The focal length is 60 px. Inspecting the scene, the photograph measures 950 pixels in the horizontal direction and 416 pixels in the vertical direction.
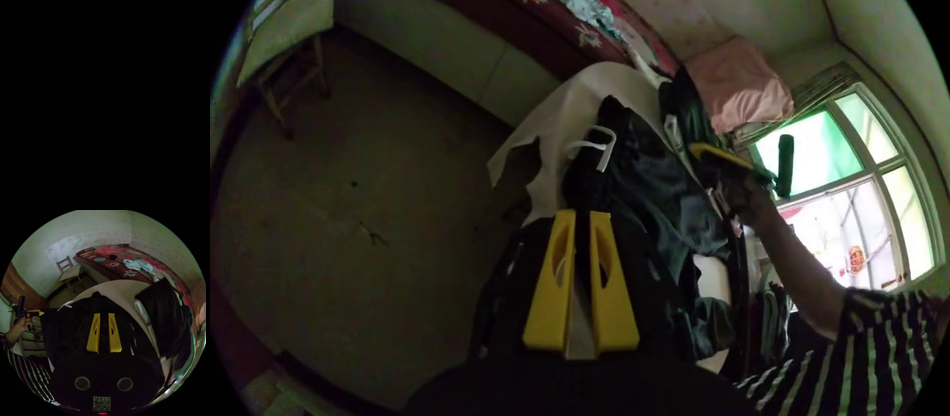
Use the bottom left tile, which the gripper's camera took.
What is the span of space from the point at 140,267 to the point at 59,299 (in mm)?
1732

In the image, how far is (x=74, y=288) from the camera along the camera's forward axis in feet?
4.307

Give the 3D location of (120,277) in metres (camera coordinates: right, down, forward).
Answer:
(0.141, -0.319, 0.448)

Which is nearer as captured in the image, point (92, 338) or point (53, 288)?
point (92, 338)

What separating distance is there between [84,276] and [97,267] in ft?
3.471

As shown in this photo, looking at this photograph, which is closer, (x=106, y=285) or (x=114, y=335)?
(x=114, y=335)

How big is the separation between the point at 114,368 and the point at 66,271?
1689 millimetres

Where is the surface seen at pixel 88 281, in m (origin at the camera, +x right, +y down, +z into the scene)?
(-0.391, -0.836, 1.348)

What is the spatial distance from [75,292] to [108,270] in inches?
39.60

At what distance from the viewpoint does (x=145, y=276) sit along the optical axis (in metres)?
0.399

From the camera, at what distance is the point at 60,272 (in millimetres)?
1030

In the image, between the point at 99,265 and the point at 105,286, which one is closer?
the point at 105,286

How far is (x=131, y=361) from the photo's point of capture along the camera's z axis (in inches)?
1.68

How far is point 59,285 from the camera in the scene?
127.4cm

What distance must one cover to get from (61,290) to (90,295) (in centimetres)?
164.1

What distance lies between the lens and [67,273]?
3.222 feet

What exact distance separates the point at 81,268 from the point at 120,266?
1.266m

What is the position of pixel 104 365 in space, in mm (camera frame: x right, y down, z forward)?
(1, 43, 41)

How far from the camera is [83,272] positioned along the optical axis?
1353 mm

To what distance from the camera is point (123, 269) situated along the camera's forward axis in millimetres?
460

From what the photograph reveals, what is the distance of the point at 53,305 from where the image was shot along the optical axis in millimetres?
1245

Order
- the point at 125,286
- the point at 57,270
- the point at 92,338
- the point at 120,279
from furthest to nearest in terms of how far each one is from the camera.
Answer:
1. the point at 57,270
2. the point at 120,279
3. the point at 125,286
4. the point at 92,338

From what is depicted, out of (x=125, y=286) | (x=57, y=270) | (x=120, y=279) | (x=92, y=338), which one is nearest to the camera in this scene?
(x=92, y=338)
